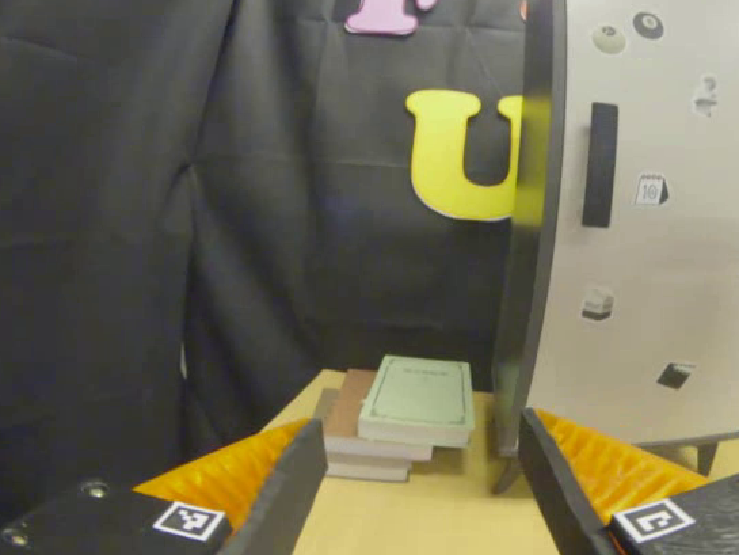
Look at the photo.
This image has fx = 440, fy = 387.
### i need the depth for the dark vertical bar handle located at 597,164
427 millimeters

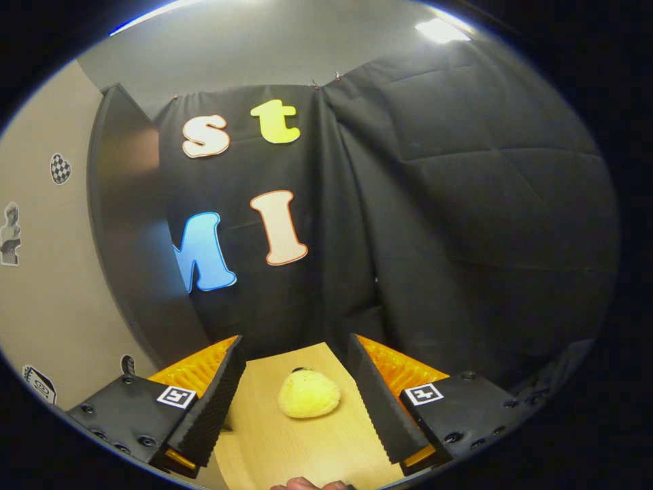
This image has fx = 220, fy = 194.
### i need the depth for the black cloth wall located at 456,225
571 millimeters

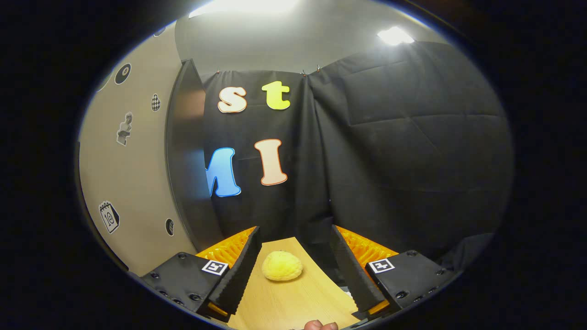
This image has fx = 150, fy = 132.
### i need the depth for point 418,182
474 millimeters

